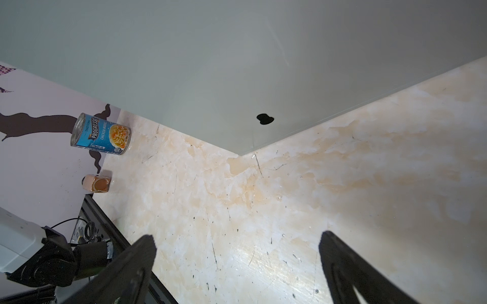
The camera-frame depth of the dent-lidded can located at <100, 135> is 44.4 cm.
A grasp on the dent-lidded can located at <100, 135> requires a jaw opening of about 8.0 cm.
